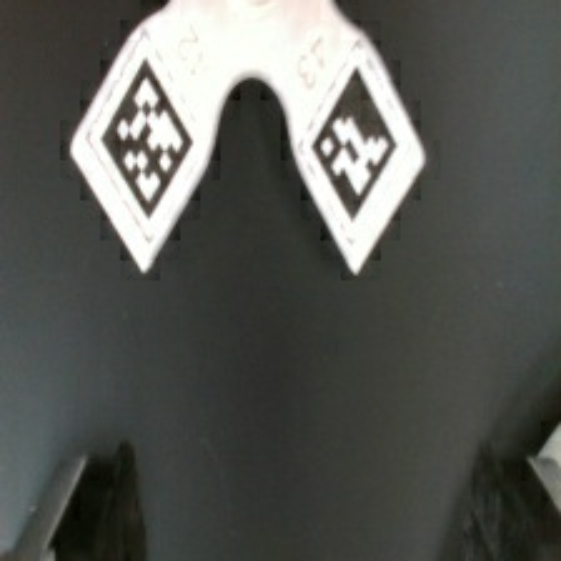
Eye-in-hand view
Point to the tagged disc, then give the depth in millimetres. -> not found
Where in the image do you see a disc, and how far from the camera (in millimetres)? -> disc not found
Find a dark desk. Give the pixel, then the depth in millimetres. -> [276, 351], 143 mm
